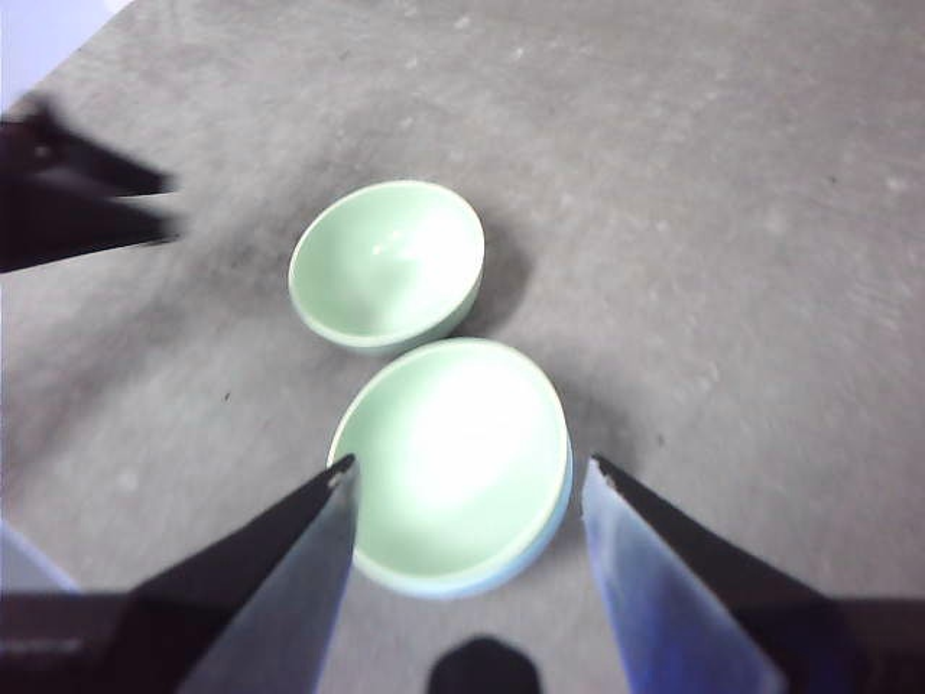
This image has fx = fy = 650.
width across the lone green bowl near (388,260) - 13.9 centimeters
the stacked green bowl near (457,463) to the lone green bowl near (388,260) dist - 18.1 centimeters
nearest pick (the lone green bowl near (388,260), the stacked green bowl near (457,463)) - the stacked green bowl
